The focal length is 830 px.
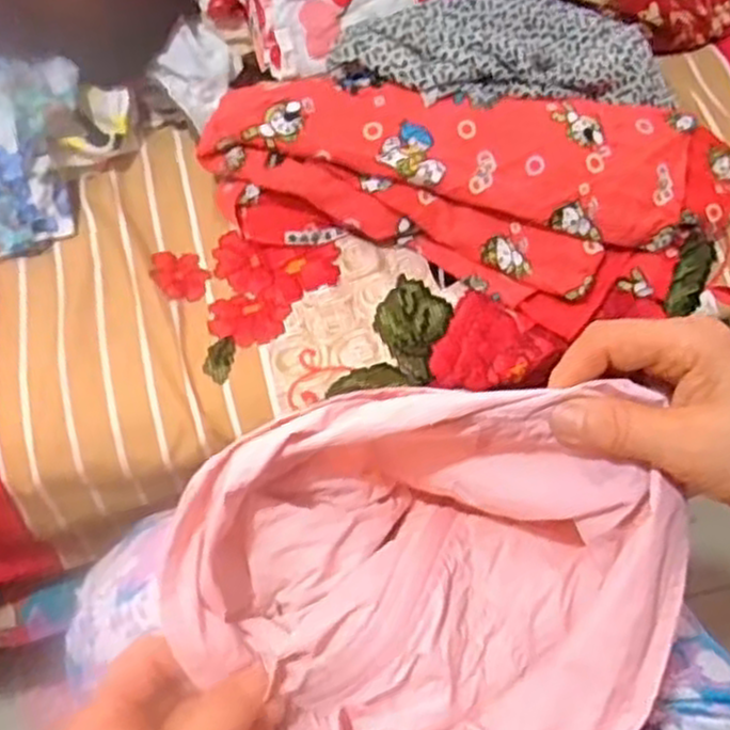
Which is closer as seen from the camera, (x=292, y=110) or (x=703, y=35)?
(x=292, y=110)

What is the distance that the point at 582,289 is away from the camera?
0.550 metres

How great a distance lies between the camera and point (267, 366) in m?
0.535

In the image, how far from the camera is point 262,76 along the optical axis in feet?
1.942

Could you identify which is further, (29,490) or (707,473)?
(29,490)

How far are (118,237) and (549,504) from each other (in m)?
0.344

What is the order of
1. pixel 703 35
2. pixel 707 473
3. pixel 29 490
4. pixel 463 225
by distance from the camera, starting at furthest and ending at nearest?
pixel 703 35 → pixel 463 225 → pixel 29 490 → pixel 707 473

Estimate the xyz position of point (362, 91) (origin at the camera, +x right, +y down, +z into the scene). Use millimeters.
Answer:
(-2, -185, 551)

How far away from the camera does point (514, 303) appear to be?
0.551 meters

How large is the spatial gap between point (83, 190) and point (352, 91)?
19.5cm

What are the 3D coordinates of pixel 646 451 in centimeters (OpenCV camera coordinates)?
(11.3, 3.4, 32.9)

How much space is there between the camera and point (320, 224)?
57.2cm

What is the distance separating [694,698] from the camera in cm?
43.4

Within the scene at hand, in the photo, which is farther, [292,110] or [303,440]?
[292,110]

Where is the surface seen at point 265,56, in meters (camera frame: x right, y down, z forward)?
(-0.071, -0.222, 0.587)

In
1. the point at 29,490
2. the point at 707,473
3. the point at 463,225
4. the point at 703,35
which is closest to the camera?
the point at 707,473

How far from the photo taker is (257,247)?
568 mm

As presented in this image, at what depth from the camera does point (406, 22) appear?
569 millimetres

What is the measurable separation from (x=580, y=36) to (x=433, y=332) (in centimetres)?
25.5

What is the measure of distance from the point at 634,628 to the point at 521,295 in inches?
10.14

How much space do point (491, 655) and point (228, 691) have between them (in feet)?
0.387

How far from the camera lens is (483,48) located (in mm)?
563

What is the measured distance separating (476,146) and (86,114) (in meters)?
0.266
